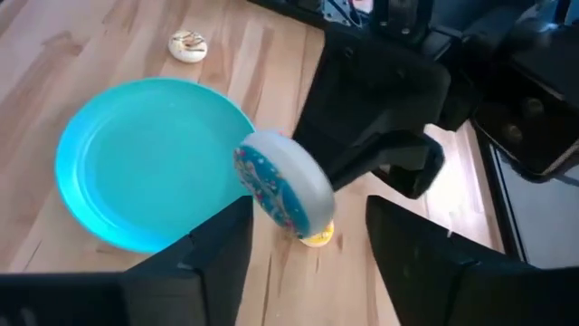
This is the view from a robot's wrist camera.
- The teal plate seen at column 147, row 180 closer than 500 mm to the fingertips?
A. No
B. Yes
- B
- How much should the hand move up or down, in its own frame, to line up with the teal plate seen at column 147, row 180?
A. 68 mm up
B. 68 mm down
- B
